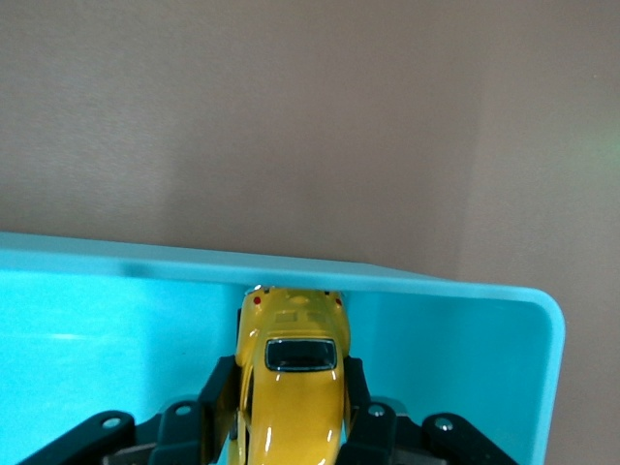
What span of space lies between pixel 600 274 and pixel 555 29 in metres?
0.154

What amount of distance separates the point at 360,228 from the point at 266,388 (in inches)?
3.81

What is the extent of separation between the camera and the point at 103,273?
0.083m

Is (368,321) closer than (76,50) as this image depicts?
No

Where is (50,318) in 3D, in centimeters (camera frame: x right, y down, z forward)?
(-11.1, 3.5, 15.8)

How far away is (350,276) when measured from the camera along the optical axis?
0.105m

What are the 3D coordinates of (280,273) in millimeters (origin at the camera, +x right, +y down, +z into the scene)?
(-9, 10, 99)

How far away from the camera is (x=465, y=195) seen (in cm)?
20.9

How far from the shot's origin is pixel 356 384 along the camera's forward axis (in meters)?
0.135

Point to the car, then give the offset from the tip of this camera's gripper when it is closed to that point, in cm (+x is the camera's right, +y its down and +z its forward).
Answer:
[292, 379], offset (0.3, -1.4, -3.7)

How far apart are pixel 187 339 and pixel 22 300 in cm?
6.8

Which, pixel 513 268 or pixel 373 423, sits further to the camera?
pixel 513 268

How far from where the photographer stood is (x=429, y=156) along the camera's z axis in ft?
0.660

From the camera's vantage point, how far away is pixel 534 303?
0.128m

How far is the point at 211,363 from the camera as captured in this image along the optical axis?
17.8cm

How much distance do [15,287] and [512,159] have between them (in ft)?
0.836

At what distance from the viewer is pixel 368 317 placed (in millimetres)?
200
